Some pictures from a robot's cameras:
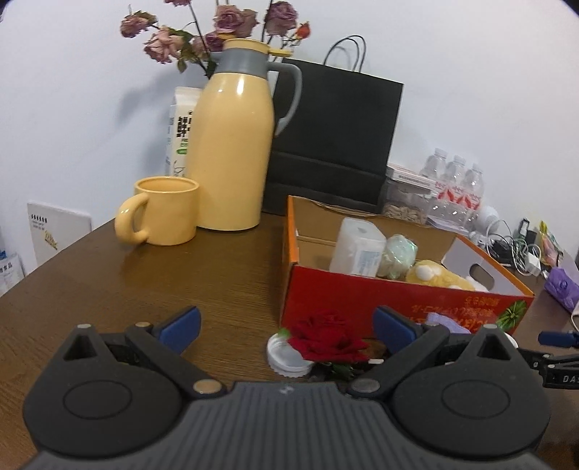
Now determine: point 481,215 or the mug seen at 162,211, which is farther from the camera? It's point 481,215.
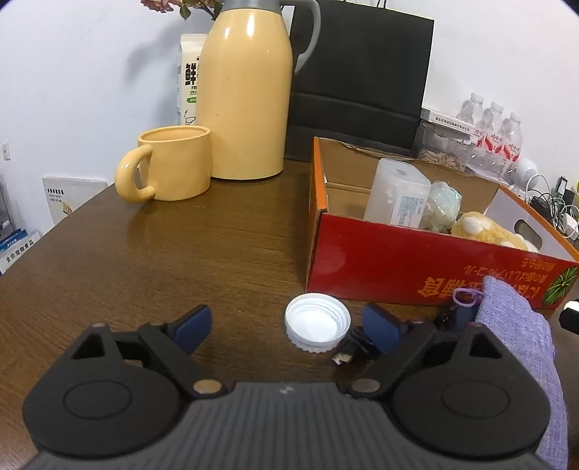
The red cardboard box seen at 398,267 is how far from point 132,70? They're about 759 millimeters apart.
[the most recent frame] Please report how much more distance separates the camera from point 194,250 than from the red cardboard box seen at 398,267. Roughly 56 millimeters farther from the camera.
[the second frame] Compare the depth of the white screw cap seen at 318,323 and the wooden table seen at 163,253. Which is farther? It would be the wooden table.
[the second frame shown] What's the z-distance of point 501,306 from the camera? Somewhere near 137 millimeters.
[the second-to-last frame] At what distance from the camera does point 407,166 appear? About 619 millimeters from the camera.
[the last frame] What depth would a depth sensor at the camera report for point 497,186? I'd say 350 millimeters.
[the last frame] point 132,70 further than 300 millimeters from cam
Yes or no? yes
